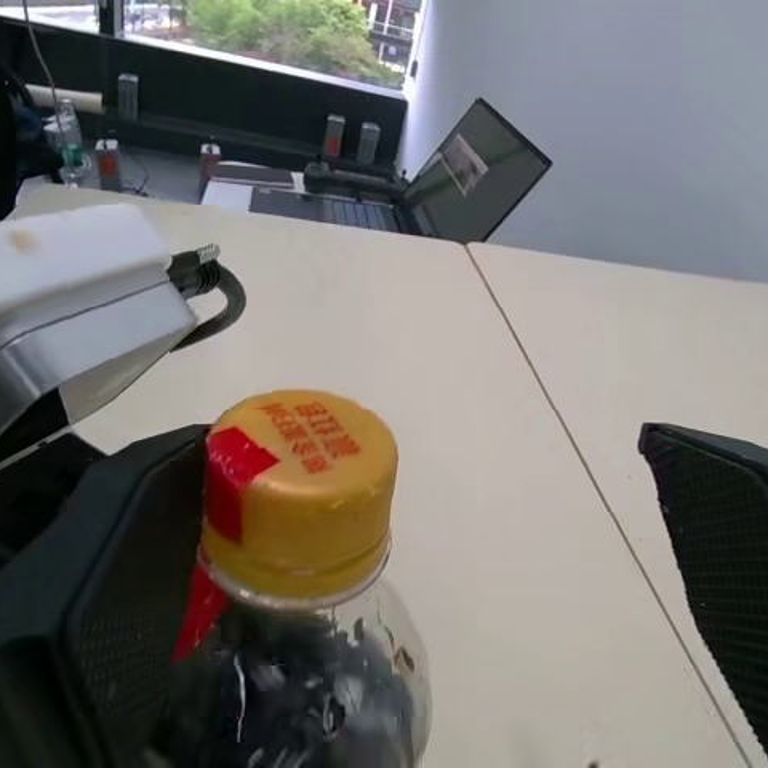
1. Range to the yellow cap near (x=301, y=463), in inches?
3.6 in
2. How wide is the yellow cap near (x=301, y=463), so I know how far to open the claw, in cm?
2.7 cm
